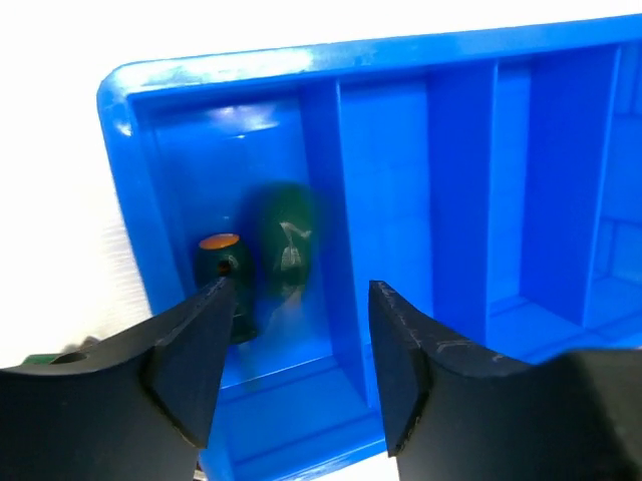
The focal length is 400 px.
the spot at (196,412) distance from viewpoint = 11cm
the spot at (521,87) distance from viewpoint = 26cm
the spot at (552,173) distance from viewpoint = 26cm
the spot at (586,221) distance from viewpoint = 25cm
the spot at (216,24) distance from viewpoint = 20cm
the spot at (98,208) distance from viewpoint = 21cm
